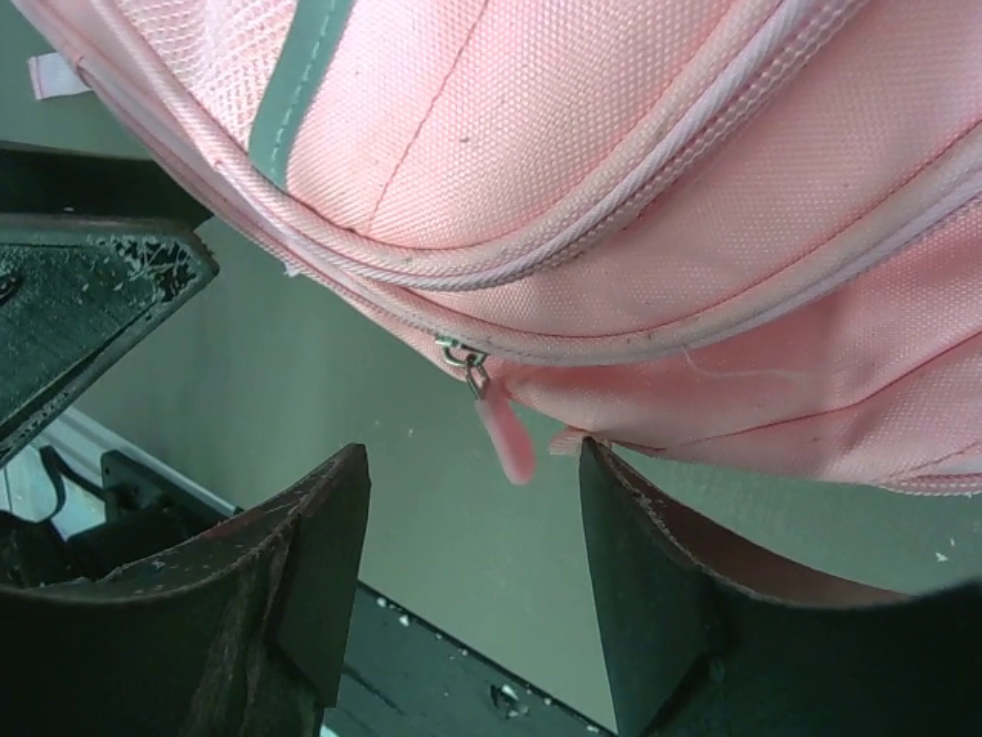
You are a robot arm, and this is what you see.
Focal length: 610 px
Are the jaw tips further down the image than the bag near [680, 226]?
Yes
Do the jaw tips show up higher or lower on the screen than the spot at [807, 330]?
Lower
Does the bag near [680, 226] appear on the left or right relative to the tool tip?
Right
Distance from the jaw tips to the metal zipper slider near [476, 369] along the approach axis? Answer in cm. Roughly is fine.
Approximately 1 cm
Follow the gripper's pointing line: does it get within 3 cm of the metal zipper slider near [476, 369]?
Yes
